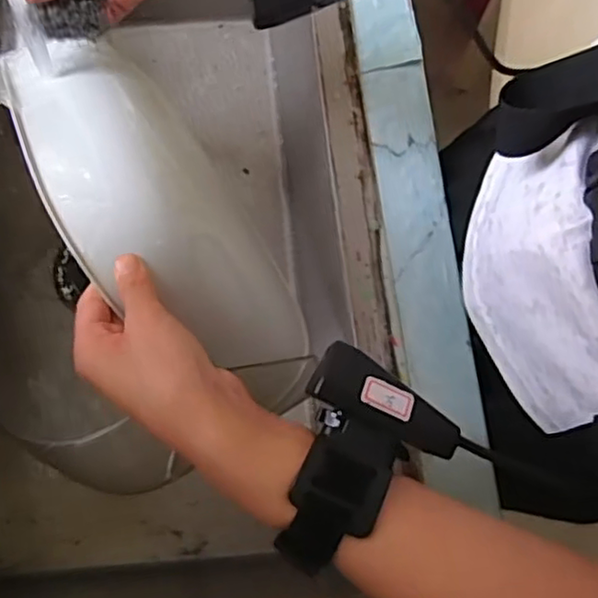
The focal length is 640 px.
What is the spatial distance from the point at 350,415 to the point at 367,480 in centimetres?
3.8

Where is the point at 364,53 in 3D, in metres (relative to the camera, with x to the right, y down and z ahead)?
(0.054, -0.206, 0.556)

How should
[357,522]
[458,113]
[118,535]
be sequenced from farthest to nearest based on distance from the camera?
1. [458,113]
2. [118,535]
3. [357,522]

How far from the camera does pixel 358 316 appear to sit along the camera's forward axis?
1.582 feet

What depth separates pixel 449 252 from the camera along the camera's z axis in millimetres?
507

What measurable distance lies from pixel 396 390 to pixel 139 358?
11.9 cm

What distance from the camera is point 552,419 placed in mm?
392

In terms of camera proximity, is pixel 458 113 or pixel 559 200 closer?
pixel 559 200

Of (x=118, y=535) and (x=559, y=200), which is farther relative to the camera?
(x=118, y=535)

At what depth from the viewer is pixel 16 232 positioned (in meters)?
0.65

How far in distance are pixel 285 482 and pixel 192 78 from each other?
62.7 centimetres

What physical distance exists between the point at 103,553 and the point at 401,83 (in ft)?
1.66

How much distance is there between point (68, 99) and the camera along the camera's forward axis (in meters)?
0.43

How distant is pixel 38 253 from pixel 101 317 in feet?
1.26

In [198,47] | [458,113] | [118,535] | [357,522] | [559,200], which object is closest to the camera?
[357,522]

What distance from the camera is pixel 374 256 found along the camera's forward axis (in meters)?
0.50

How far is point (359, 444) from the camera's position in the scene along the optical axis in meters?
0.29

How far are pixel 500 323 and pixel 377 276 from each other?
0.11 metres

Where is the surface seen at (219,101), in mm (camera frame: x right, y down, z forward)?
(-97, -235, 769)

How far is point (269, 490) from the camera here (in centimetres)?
26.2

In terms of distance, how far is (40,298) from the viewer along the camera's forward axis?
2.121 feet

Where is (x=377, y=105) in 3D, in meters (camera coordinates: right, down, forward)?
(0.063, -0.159, 0.543)

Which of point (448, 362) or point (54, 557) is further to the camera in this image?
point (54, 557)
